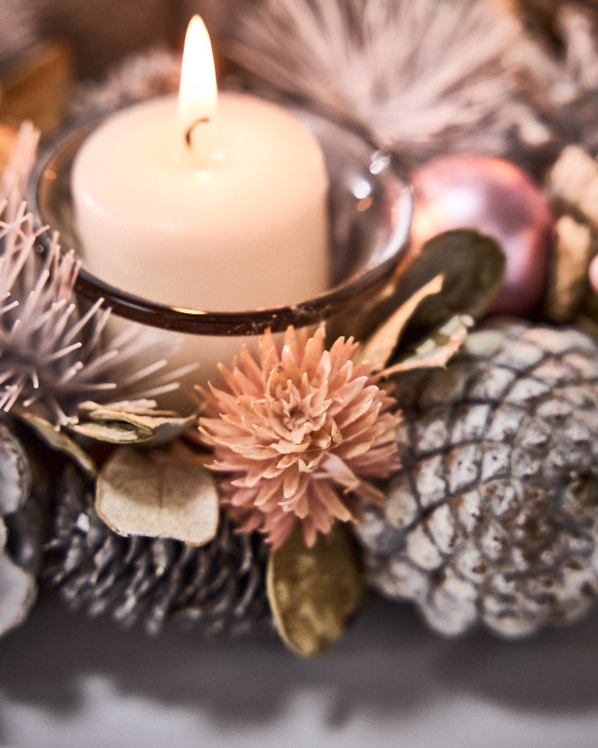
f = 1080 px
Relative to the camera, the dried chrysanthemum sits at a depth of nineteen centimetres.
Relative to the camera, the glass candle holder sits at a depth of twenty-five centimetres.
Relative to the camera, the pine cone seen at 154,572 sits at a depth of twenty-one centimetres.
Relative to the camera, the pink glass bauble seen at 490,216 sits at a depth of twenty-four centimetres.
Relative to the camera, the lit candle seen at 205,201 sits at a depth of twenty-one centimetres.
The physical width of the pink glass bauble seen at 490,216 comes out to four centimetres.
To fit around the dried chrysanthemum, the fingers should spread four centimetres.
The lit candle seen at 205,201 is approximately five centimetres in width.
